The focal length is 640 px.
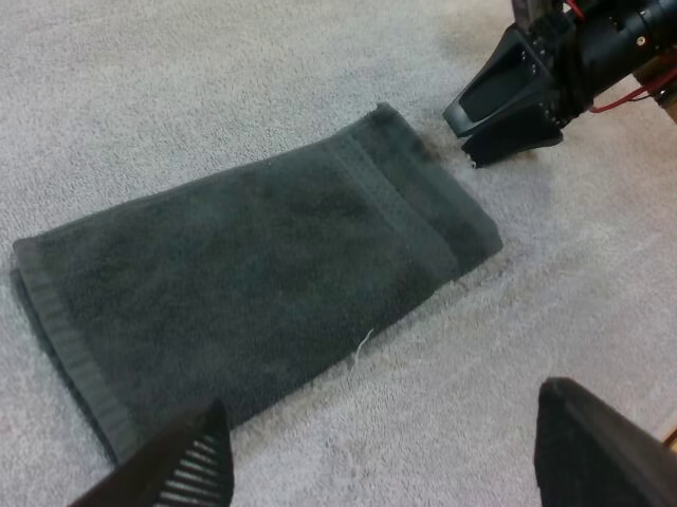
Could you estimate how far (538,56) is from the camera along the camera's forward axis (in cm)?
39.0

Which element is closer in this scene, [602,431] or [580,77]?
[602,431]

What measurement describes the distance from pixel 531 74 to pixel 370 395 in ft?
0.712

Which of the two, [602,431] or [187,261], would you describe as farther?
[187,261]

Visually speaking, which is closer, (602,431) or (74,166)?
(602,431)

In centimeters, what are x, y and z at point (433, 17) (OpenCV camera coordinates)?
(6.4, -19.6, 51.2)

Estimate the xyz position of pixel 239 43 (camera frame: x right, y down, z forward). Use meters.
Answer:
(-0.075, -0.147, 0.431)

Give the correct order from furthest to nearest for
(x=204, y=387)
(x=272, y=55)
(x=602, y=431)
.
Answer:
(x=272, y=55) > (x=204, y=387) > (x=602, y=431)

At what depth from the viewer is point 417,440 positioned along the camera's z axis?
0.343 meters

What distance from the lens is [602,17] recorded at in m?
0.396

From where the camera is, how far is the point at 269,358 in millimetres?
333

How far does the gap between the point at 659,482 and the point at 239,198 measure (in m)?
0.321

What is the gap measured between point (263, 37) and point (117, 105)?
0.117 meters

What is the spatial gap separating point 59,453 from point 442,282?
0.740 feet

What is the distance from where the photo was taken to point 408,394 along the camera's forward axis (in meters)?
0.353

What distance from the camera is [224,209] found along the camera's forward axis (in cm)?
36.7

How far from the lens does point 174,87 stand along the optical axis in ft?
1.302

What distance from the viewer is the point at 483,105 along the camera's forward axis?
0.418m

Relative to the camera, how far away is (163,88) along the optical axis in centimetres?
39.4

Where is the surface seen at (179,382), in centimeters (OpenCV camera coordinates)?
(-8.4, 5.7, 31.4)

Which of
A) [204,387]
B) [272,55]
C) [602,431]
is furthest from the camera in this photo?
[272,55]

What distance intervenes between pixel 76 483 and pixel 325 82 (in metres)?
0.289

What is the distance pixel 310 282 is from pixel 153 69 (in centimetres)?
16.7
